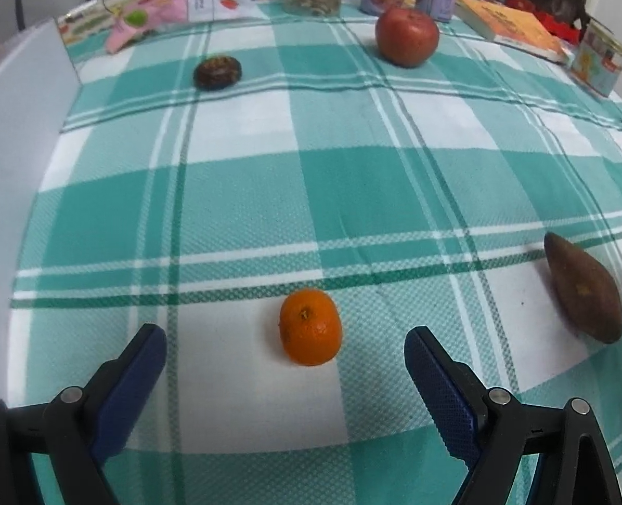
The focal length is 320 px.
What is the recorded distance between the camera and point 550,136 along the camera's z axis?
249 millimetres

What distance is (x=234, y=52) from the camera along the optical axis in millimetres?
285

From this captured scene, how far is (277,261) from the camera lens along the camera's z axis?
6.63 inches

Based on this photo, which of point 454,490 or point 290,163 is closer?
point 454,490

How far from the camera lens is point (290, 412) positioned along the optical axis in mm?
132

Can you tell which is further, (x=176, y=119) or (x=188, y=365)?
(x=176, y=119)

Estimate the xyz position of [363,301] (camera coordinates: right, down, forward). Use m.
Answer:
(0.026, 0.025, 0.159)

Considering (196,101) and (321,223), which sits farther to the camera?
(196,101)

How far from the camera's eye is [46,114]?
193mm

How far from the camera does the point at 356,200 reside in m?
0.190

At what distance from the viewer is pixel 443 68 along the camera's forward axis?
289 millimetres

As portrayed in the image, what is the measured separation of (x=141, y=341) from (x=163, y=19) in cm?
41.1

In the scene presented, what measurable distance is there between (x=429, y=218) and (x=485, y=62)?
0.302m

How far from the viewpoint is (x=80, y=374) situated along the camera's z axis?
129mm

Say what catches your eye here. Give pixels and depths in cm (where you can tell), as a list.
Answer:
- red apple (406,37): 24.7 cm
- small box (600,57)
- orange book (515,26): 37.4 cm
- small dark round fruit (217,71): 23.6 cm

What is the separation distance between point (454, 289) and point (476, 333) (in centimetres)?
2.8

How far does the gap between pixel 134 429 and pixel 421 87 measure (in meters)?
0.338

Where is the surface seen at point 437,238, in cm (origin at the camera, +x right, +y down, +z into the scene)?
(7.5, -0.8, 18.0)
